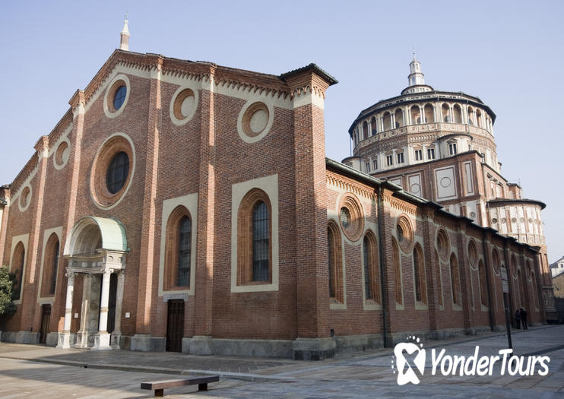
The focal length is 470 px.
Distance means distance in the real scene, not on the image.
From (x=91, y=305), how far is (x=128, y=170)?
6475 millimetres

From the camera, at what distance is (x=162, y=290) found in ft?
62.2

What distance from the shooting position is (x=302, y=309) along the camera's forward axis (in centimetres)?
1459

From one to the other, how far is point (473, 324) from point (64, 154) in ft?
80.7

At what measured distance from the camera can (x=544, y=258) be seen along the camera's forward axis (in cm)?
4441

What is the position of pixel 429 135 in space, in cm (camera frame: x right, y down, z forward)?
(1379, -596, 4412)

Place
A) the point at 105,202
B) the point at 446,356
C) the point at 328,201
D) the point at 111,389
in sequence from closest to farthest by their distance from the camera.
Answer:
the point at 111,389, the point at 446,356, the point at 328,201, the point at 105,202

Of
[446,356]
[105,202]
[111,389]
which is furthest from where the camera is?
[105,202]

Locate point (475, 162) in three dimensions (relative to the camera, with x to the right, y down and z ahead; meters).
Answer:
(16.17, -3.11, 39.53)

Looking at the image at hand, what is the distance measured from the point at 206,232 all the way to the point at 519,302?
28.7 meters

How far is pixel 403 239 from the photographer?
22.0 metres

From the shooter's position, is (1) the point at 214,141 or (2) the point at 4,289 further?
(2) the point at 4,289

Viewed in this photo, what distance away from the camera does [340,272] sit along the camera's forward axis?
17.1 m

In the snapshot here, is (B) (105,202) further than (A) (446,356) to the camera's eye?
Yes

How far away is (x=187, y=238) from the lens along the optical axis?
63.2 ft

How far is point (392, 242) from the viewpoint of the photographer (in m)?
20.9

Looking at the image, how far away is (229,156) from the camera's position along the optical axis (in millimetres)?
18125

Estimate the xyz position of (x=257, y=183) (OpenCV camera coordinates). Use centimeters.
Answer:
(-88, -57, 1688)

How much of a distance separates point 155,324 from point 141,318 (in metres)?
0.62

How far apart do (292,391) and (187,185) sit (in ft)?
39.3

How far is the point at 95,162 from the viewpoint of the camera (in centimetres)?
2375

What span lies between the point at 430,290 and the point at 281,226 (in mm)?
10348
